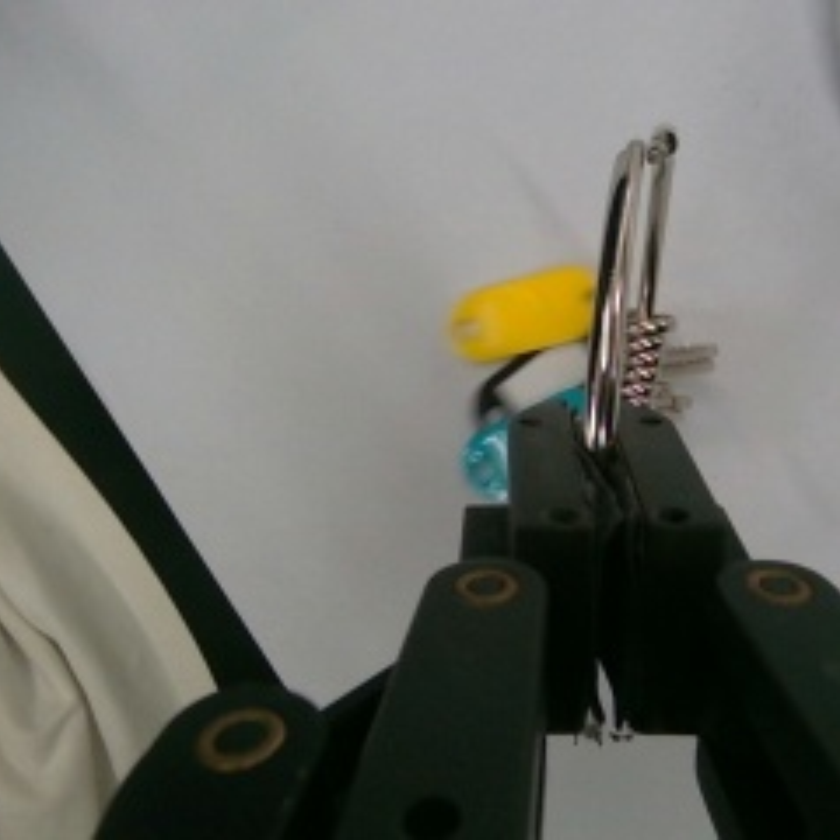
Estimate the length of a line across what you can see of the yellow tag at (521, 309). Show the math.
Real span ≈ 2.2 cm
Edges: (513, 276), (531, 351)
Span in the image = sqrt((531 - 513)^2 + (351 - 276)^2) = 77 px
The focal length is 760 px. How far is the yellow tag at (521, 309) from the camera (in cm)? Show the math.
Distance = focal length * real span / span in the image = 760 * 2.2 / 77 = 21.7 cm
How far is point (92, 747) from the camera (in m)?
0.33
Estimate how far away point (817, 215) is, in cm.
20.3
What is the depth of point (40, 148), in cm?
26.7
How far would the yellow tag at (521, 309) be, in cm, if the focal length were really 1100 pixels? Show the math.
Distance = focal length * real span / span in the image = 1100 * 2.2 / 77 = 31.4 cm
